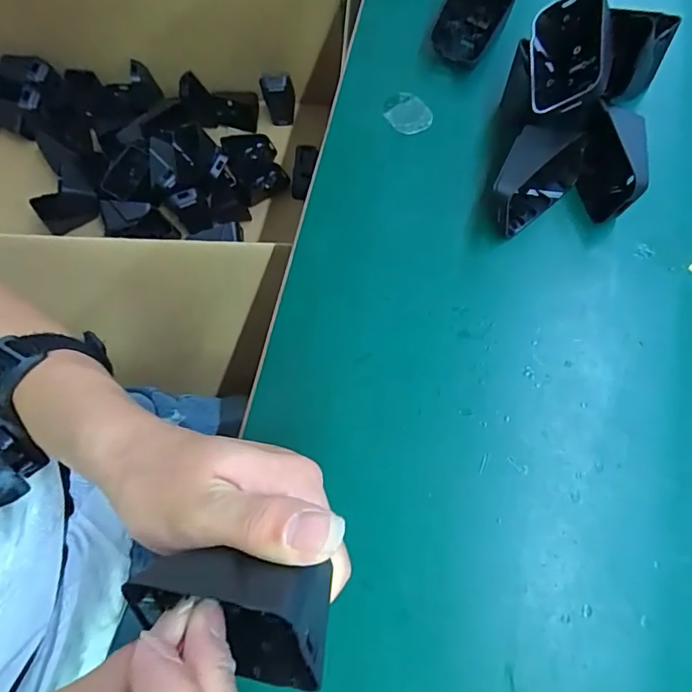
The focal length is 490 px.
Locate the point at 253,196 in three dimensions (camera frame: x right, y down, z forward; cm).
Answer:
(-12.2, -20.4, 69.0)

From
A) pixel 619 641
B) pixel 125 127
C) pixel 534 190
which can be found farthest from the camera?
pixel 125 127

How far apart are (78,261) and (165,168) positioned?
252 millimetres

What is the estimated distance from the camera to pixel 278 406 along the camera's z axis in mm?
290

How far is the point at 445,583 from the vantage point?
0.828 ft

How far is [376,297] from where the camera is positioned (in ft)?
1.019

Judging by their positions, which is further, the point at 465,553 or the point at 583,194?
the point at 583,194

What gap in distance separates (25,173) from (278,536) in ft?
2.653

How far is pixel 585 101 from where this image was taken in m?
0.270

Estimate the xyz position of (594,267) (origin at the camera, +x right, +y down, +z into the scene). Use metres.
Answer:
(0.159, -0.050, 0.296)

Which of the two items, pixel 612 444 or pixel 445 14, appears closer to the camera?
pixel 612 444

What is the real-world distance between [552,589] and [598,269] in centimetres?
19.2

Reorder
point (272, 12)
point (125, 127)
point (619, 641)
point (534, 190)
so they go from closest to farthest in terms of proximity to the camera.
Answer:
point (619, 641)
point (534, 190)
point (272, 12)
point (125, 127)

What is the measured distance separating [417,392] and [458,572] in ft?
0.333

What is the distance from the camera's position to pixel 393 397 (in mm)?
288

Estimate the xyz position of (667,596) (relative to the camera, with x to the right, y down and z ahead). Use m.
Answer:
(0.170, 0.132, 0.236)

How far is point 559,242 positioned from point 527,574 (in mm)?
203

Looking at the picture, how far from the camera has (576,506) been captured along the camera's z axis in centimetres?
25.5

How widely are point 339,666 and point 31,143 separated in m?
0.806

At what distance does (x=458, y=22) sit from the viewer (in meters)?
0.357

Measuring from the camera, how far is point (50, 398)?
0.266m

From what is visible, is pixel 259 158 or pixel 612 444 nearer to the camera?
pixel 612 444

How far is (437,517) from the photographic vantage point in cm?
26.4
